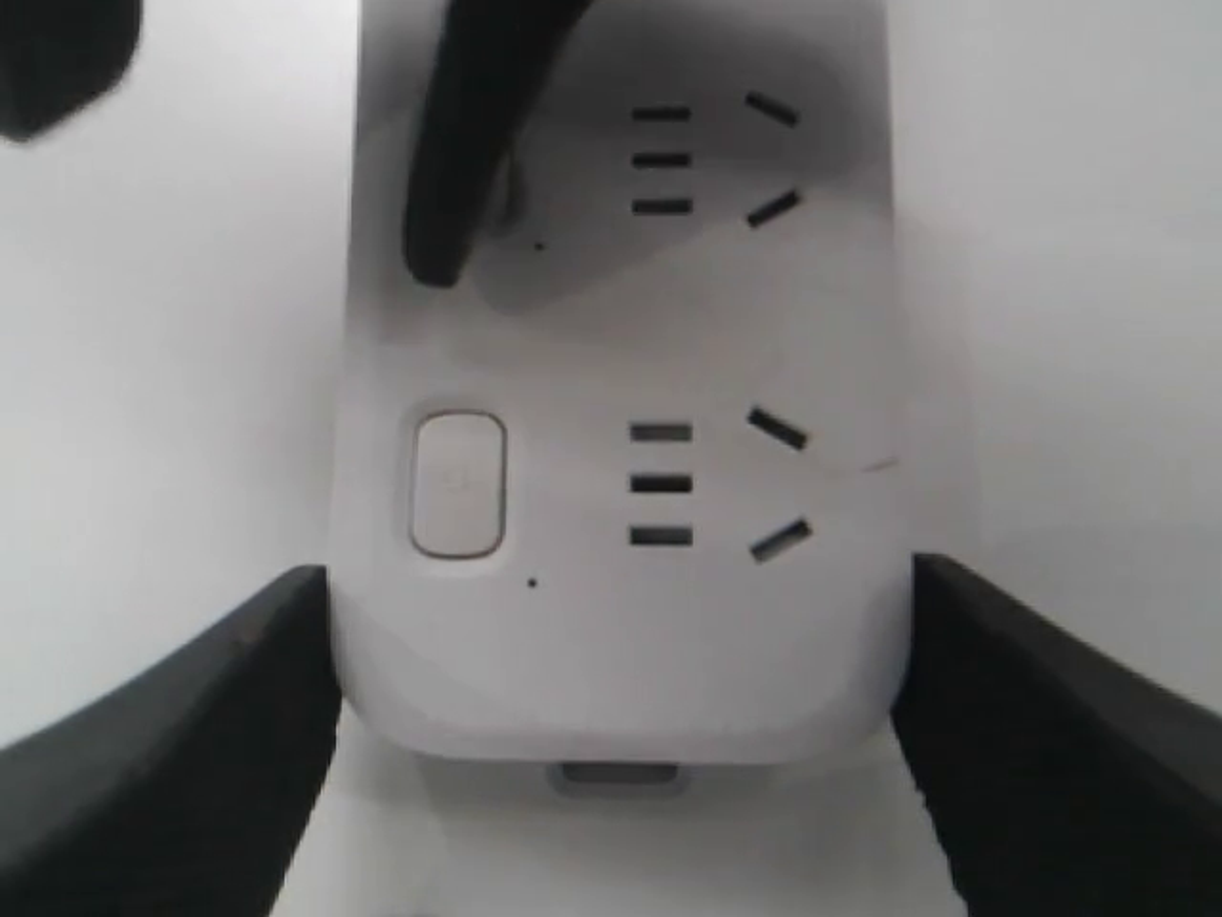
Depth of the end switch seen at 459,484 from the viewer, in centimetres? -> 11.2
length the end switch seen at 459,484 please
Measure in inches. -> 0.7
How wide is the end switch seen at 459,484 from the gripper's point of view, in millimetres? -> 11
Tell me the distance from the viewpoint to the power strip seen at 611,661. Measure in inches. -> 4.2
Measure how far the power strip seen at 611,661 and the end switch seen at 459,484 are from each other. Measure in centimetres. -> 2.7
